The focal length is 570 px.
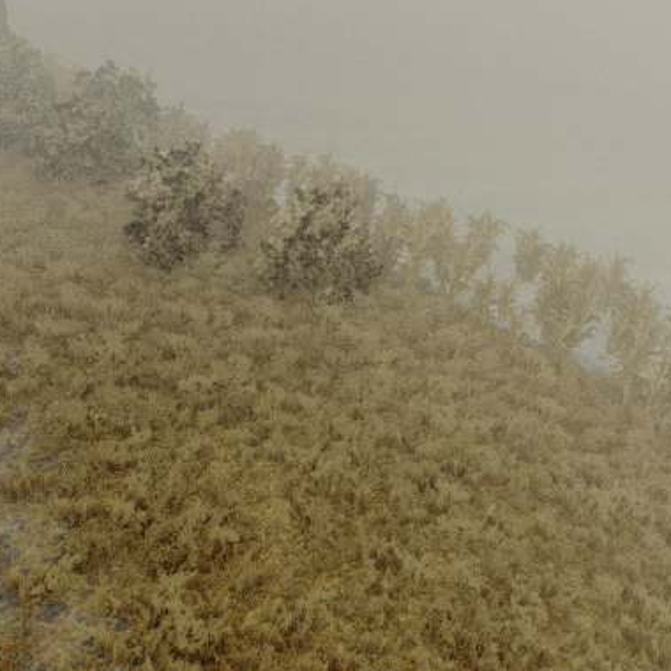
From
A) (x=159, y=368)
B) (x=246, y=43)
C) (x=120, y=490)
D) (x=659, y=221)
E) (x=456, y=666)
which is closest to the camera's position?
(x=456, y=666)

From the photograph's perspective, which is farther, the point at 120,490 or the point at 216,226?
the point at 216,226

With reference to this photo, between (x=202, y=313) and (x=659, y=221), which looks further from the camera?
(x=659, y=221)

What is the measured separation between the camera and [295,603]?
7.34 metres

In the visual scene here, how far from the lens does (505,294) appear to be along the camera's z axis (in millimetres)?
14079

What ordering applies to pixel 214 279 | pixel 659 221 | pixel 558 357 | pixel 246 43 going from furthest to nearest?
pixel 246 43 → pixel 659 221 → pixel 214 279 → pixel 558 357

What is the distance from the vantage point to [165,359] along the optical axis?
11.7m

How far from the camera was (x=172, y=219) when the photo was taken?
13536 millimetres

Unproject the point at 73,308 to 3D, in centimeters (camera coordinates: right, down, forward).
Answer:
(-529, -66, 1225)

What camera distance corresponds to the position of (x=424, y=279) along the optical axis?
15195mm

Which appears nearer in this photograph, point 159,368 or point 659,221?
point 159,368

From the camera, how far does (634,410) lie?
1064 cm

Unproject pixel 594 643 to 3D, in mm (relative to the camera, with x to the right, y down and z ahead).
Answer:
(3192, 3712, 7114)

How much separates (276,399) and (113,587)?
3732 mm

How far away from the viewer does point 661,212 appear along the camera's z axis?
84.7ft

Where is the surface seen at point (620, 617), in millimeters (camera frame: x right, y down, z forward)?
(3829, 3702, 7675)

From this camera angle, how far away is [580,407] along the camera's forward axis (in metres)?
11.1

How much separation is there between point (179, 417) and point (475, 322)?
671 cm

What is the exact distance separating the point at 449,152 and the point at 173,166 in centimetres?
2167

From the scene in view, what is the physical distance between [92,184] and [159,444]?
11.7 meters

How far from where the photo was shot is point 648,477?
9.38 metres
